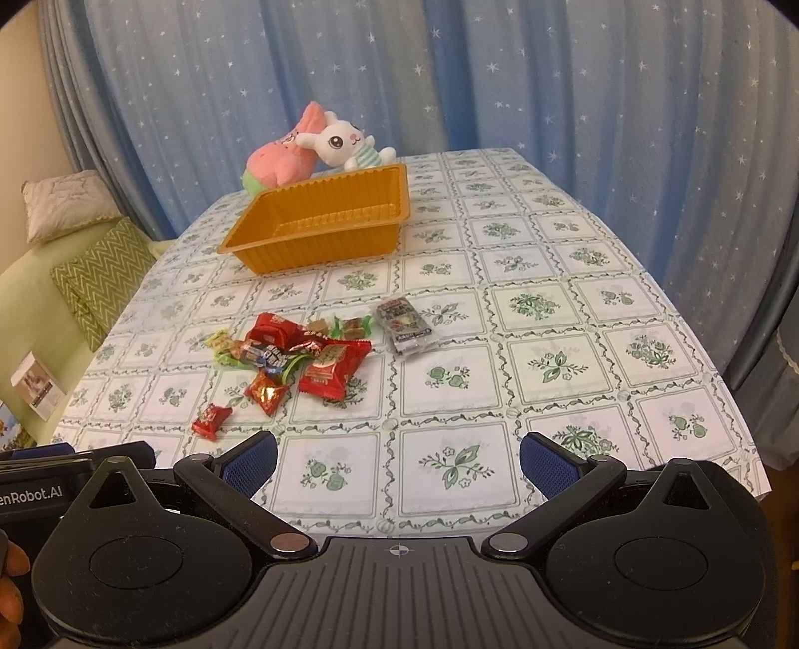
Q: Estimate the grey packet @ (403, 327)'s real width, not how big it looks in the image.
(A) 0.040 m
(B) 0.015 m
(C) 0.025 m
A: (A)
Q: From where this photo was taken, how far away is the grey packet @ (403, 327)?
(A) 0.360 m
(B) 0.614 m
(C) 1.049 m
A: (A)
